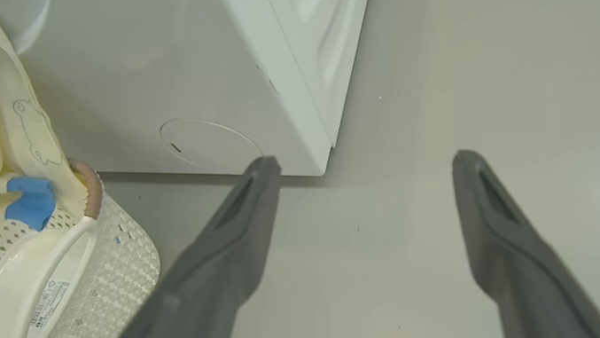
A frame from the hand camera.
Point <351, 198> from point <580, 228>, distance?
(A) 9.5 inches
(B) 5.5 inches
(A) 9.5 inches
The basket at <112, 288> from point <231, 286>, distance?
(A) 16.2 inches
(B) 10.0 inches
(A) 16.2 inches
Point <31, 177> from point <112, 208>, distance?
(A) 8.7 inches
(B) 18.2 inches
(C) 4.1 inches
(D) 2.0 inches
(C) 4.1 inches
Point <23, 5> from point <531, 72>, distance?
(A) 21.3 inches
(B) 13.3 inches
(A) 21.3 inches
